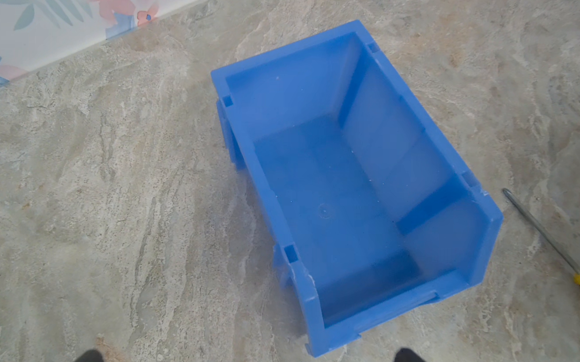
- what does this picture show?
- an empty blue plastic bin sits on a mottled grey-beige surface, with a thin metal rod with a yellow end off to the right.
- How far off is the bin near (395, 138) from whoever took this picture? No need to be exact. Answer in a sentence.
- Seen from the camera, the bin near (395, 138) lies at a depth of 293 millimetres.
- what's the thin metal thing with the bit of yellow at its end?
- it looks like a screwdriver, with a thin metal shaft and a yellow end that's mostly out of view.
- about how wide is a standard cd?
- a standard cd is about 12 cm across.
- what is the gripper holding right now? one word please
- nothing
- Give me the depth of the surface at (180, 146). No need to be exact. Answer in a sentence.
- The range from the camera to the surface at (180, 146) is 355 millimetres.
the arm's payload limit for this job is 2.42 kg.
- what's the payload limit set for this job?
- the payload limit is 2.42 kg.
